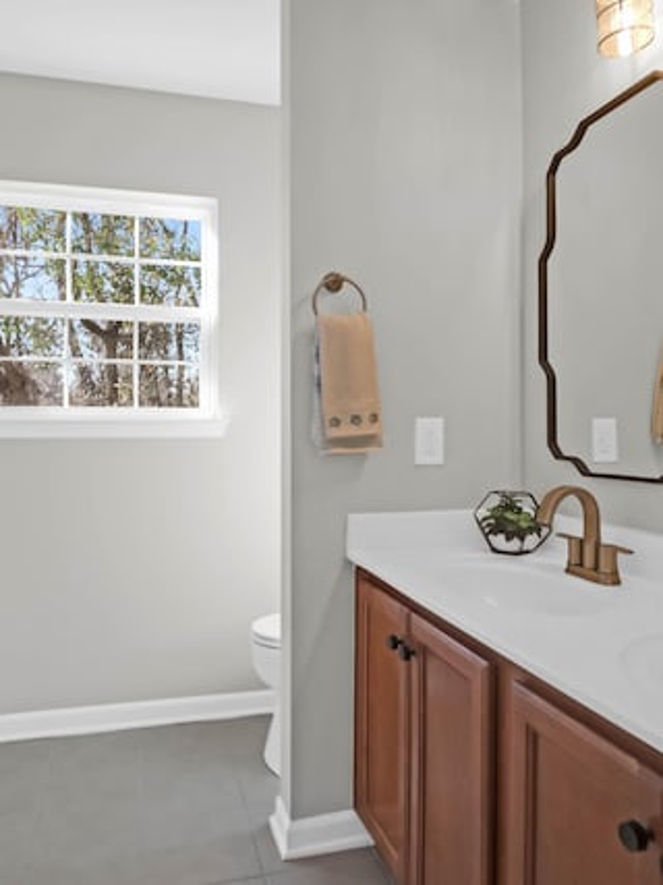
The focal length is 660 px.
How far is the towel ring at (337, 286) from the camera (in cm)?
184.9
